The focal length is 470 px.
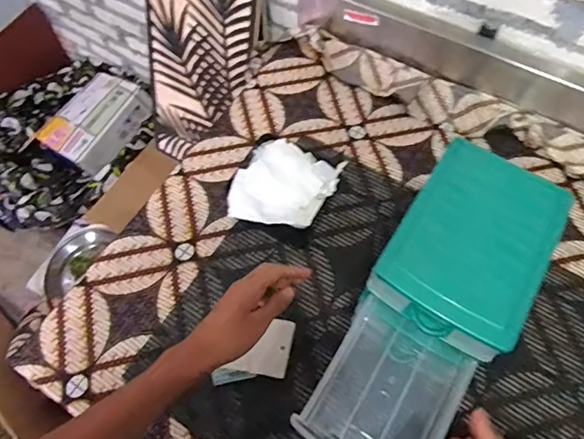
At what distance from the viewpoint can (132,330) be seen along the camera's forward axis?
0.630m

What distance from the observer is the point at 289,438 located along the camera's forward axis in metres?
0.568

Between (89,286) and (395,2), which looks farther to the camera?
(395,2)

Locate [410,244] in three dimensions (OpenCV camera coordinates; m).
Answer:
(0.113, 0.023, 0.452)

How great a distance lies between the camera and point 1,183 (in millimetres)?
1463

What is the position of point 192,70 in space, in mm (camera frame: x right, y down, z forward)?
(-238, -357, 1091)

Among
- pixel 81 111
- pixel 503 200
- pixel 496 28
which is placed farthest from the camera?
pixel 81 111

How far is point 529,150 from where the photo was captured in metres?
0.759

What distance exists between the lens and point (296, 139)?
0.761 m

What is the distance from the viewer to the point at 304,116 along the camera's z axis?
79.5cm

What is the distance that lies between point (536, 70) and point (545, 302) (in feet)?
1.243

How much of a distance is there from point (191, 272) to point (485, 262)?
15.34 inches

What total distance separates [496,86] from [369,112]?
226 millimetres

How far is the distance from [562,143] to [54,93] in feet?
5.126

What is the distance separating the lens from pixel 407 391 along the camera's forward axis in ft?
1.624

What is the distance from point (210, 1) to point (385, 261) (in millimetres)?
761

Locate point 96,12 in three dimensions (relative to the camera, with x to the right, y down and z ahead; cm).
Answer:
(-59.2, -62.5, 136.7)

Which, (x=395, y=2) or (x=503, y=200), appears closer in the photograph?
(x=503, y=200)

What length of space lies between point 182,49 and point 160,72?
123mm

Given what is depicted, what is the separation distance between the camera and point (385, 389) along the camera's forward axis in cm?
49.7

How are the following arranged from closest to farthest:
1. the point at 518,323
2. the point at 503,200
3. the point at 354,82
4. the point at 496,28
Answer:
1. the point at 518,323
2. the point at 503,200
3. the point at 496,28
4. the point at 354,82

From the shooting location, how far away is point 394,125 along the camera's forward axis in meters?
0.785

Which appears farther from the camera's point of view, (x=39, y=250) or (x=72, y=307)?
(x=39, y=250)
